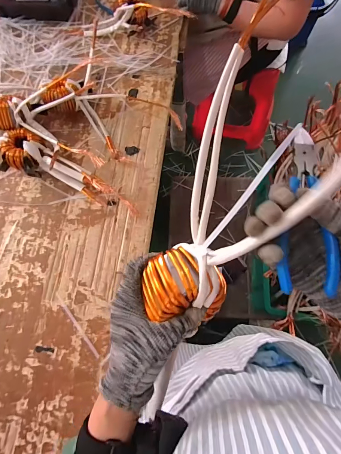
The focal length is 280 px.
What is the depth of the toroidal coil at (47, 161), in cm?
56.8
